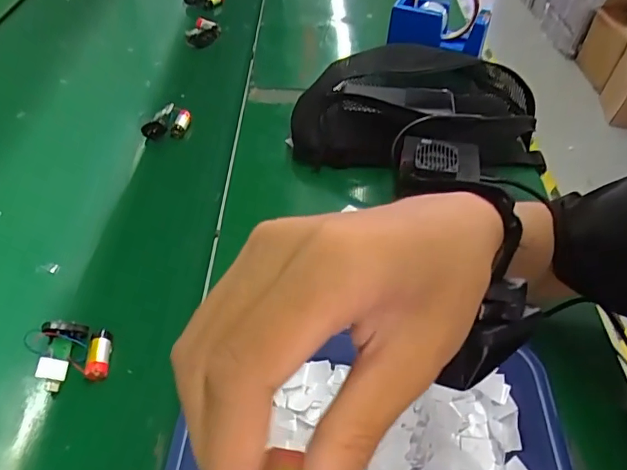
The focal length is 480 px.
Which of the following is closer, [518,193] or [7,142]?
[518,193]

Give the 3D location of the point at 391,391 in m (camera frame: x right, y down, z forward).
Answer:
(0.023, 0.046, 0.142)

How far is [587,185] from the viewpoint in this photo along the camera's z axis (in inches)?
87.68

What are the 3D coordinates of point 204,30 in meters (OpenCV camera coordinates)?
(-0.166, -0.313, 0.733)

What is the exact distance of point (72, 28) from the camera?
775 millimetres

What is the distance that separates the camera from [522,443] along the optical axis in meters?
0.32

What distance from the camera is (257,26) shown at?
0.75m

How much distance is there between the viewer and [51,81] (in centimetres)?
63.8

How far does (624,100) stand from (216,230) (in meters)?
2.07

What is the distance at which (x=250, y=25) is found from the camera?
29.31 inches

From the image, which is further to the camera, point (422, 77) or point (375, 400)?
point (422, 77)

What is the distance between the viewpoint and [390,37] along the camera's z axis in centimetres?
71.4

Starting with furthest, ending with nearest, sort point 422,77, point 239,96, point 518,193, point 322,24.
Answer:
point 322,24, point 239,96, point 422,77, point 518,193

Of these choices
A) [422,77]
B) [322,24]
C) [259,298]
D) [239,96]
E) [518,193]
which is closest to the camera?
[259,298]

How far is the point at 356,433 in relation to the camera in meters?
0.14

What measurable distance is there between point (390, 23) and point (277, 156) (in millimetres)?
301

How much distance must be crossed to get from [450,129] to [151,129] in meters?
0.34

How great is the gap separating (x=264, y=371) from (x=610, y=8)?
9.391 feet

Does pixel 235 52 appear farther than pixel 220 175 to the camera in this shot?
Yes

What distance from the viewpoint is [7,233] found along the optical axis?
47.2cm

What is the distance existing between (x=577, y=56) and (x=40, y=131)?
104.04 inches

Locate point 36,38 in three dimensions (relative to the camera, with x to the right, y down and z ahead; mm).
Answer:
(-429, -305, 742)

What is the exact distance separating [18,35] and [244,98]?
384 mm
